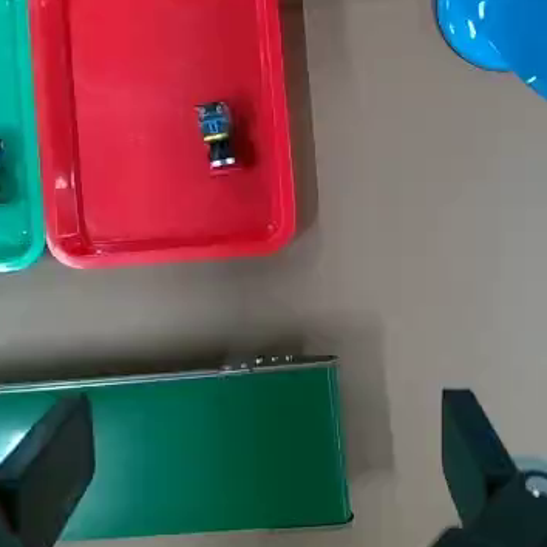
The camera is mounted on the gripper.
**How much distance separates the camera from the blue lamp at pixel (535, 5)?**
0.33 m

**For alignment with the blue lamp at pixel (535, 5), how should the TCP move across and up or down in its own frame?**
right by 0.13 m, up by 0.13 m

